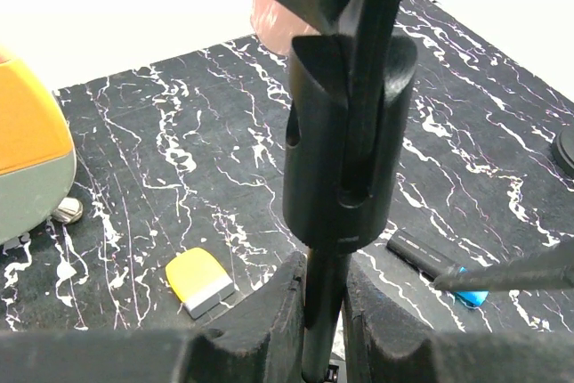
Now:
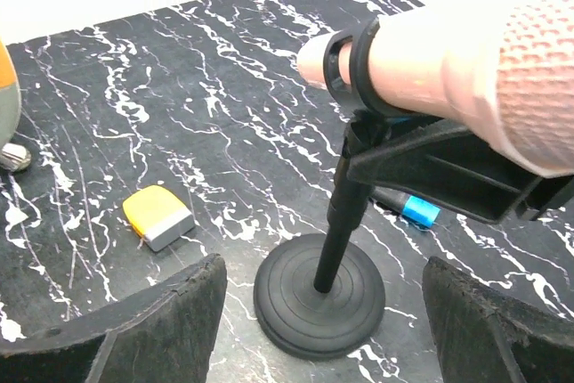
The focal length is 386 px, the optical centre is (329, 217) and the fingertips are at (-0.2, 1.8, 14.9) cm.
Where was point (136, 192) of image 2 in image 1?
[179, 252]
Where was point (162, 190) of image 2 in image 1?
[204, 253]
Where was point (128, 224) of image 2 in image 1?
[170, 286]
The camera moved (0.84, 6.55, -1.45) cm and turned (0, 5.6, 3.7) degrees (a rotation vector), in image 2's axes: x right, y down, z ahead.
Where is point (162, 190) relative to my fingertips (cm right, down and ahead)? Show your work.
Match in image 1: (204, 253)
Lens distortion: small
Without the rotation = (204, 253) rotated by (0, -5.6, -3.7) degrees = (164, 264)
Shift in y = 264 - 190 = 74 px
Pixels from centre = 264 - 217 = 47 px
Depth = (focal length · move down - pixels from centre · move ahead) / shift = (386 · 6.55 - 47 · (-1.45)) / 74 = (2528.3 - (-68.15)) / 74 = 2596.45 / 74 = 35.1 cm
Right of the camera = (x - centre x) · depth / focal length = (162 - 329) · 35.1 / 386 = -15.2 cm
Down from the camera = (y - centre y) · depth / focal length = (190 - 217) · 35.1 / 386 = -2.5 cm
Offset = (right, down, depth) - fingertips = (-15.2, -2.5, 35.1) - (-0.2, 1.8, 14.9) = (-15.0, -4.3, 20.2) cm
Between the fingers? no
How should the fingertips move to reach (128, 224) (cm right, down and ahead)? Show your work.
Match in image 1: (170, 286)
Lens distortion: small
Without the rotation = (170, 286) rotated by (0, -5.6, -3.7) degrees = (129, 301)
Shift in y = 301 - 224 = 77 px
Pixels from centre = 301 - 217 = 84 px
Depth = (focal length · move down - pixels from centre · move ahead) / shift = (386 · 6.55 - 84 · (-1.45)) / 77 = (2528.3 - (-121.8)) / 77 = 2650.1 / 77 = 34.4 cm
Right of the camera ≈ -18.1 cm
Down from the camera ≈ 0.6 cm
Offset = (right, down, depth) - fingertips = (-18.1, 0.6, 34.4) - (-0.2, 1.8, 14.9) = (-17.9, -1.2, 19.5) cm
Between the fingers? no
